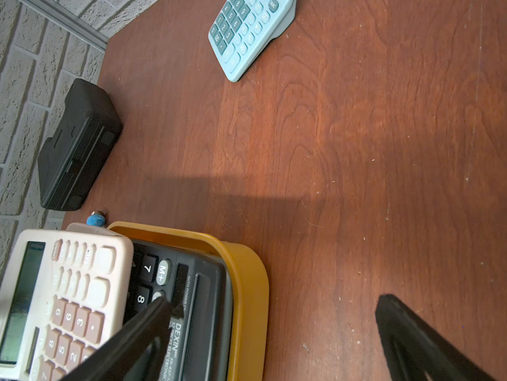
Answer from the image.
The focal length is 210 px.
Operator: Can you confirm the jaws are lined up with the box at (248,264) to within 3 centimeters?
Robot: No.
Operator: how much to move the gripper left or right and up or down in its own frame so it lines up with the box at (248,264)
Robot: 2.4 centimeters left, then 4.8 centimeters down.
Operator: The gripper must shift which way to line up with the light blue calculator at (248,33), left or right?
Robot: Left.
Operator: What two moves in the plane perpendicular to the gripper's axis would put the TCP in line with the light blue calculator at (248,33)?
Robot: 3.6 centimeters left, then 12.8 centimeters up.
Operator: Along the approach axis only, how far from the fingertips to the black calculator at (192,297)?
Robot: 3.8 centimeters.
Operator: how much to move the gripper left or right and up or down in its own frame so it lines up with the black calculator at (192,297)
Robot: 5.9 centimeters left, then 4.2 centimeters down.
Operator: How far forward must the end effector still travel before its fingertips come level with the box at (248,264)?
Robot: 7.2 centimeters.
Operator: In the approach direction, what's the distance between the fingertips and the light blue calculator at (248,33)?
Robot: 25.3 centimeters.
